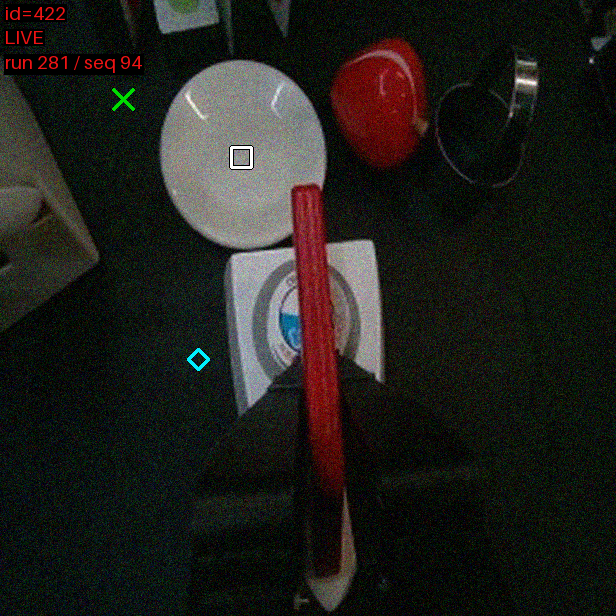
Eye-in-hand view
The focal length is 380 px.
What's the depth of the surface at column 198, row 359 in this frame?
19.1 cm
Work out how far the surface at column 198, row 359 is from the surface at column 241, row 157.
9.0 cm
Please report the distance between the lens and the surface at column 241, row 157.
21.6 cm
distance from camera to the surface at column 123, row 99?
21.7 cm
